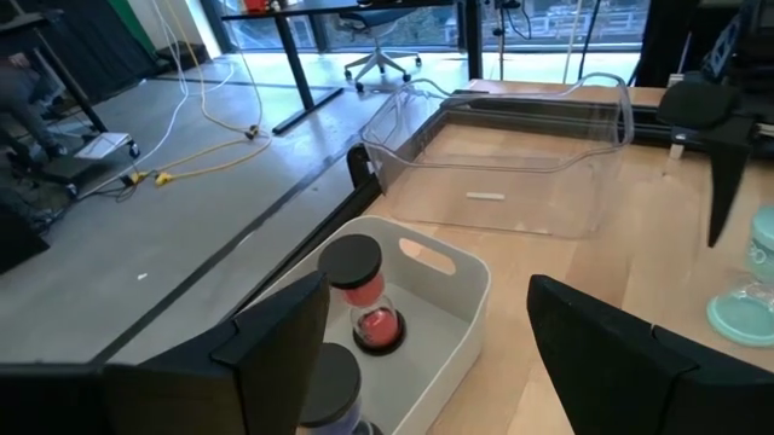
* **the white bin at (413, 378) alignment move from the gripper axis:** 0.007 meters to the right, 0.167 meters down
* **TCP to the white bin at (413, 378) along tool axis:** 0.151 meters
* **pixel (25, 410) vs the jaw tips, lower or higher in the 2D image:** lower
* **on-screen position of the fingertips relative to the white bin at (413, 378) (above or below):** above
